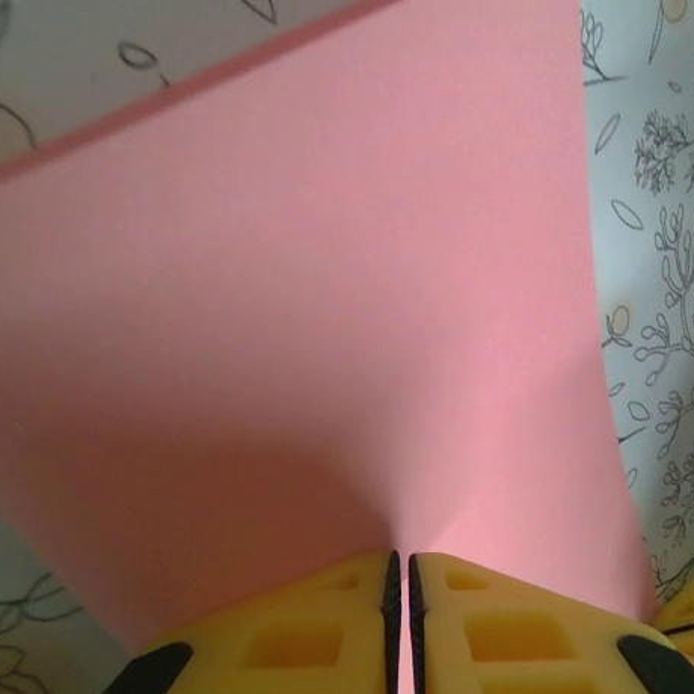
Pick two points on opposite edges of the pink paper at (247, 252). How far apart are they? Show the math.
True size: about 6.6 cm
Edges: (225, 69), (288, 578)
Apparent size = sqrt((288 - 225)^2 + (578 - 69)^2) = 513 px
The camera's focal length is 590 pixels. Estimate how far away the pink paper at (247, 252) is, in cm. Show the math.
Distance from the camera = focal length * true size / apparent size = 590 * 6.6 / 513 = 7.6 cm
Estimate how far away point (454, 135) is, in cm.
8.8
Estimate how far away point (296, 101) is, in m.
0.071
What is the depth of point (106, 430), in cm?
6.3
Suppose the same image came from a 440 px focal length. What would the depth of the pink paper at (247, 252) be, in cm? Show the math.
Distance from the camera = focal length * true size / apparent size = 440 * 6.6 / 513 = 5.7 cm
